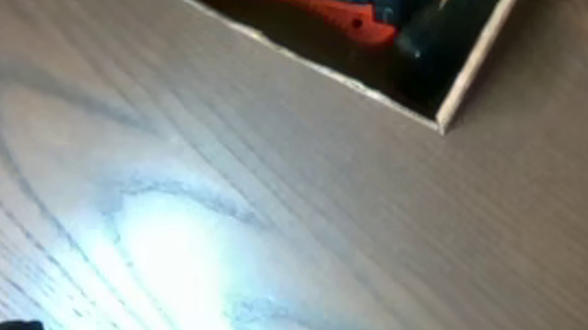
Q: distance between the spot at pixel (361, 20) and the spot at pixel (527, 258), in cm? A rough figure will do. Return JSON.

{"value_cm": 15}

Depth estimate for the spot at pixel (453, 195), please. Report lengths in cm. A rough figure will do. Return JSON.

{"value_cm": 36}

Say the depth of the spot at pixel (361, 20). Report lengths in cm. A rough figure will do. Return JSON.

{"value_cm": 35}

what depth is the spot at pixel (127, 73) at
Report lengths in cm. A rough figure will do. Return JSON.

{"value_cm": 39}

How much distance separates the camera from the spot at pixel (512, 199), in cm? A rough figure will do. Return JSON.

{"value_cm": 35}

